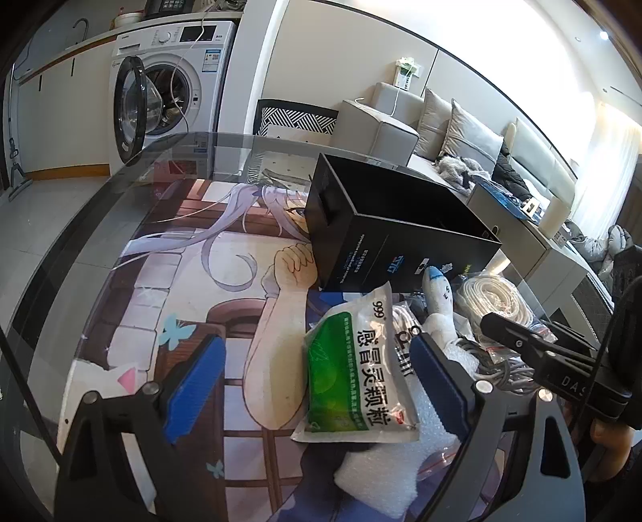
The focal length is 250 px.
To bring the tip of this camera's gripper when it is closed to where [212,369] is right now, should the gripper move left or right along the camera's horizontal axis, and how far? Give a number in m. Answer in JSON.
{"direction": "left", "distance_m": 0.044}

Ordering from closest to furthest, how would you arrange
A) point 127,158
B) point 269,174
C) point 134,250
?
point 134,250, point 269,174, point 127,158

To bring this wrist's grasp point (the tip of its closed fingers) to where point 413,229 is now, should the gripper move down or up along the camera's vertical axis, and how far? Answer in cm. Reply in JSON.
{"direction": "up", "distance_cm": 6.2}

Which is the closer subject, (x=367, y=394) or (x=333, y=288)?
(x=367, y=394)

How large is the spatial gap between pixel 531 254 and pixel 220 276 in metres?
0.831

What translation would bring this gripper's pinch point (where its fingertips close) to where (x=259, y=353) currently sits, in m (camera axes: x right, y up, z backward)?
(-0.037, -0.020, -0.016)

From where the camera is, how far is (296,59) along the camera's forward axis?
44.00 inches

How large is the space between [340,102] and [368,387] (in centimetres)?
168.9

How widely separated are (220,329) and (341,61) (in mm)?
1672

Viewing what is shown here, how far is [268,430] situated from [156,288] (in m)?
0.127

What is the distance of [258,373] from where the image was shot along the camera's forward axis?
0.136 meters

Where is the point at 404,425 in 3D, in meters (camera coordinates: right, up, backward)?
(0.035, -0.065, -0.082)

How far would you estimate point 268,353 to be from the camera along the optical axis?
5.81 inches

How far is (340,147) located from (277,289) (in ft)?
4.258

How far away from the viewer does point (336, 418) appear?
100mm

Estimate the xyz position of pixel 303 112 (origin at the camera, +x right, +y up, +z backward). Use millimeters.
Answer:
(-104, 997, -1369)

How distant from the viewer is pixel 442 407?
0.231 ft

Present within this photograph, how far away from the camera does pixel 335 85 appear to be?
1.264 metres

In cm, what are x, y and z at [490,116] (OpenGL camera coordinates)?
(140.1, 122.6, -136.0)

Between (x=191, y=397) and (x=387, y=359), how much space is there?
8.4 cm

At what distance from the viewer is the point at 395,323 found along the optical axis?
14.9cm

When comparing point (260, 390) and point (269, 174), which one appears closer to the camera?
point (260, 390)

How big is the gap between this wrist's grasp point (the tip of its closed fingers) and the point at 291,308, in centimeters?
5.2

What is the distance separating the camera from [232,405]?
0.116 meters

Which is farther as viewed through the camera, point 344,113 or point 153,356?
point 344,113

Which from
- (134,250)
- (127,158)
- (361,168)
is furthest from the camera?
(127,158)

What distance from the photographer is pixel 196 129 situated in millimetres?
876
